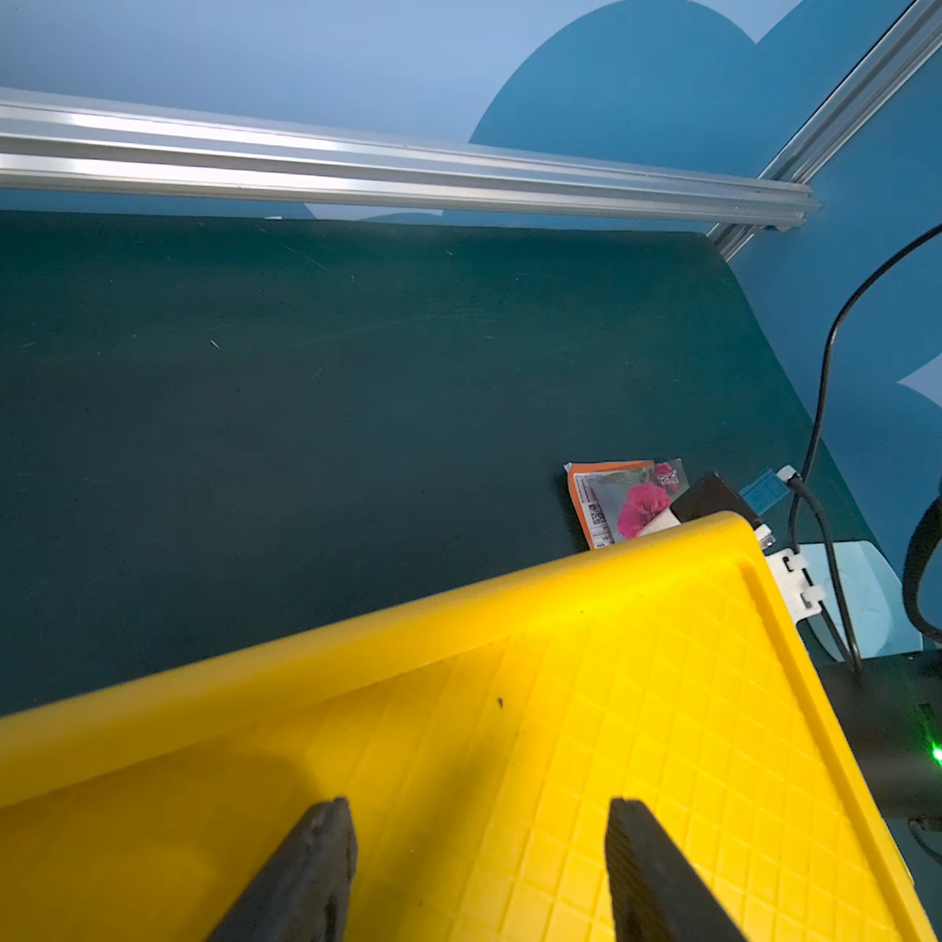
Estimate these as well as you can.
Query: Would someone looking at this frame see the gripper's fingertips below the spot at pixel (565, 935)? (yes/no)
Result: no
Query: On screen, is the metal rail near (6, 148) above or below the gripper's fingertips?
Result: above
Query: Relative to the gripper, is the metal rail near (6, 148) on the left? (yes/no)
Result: yes
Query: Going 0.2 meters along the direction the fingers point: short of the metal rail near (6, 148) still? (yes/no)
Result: yes
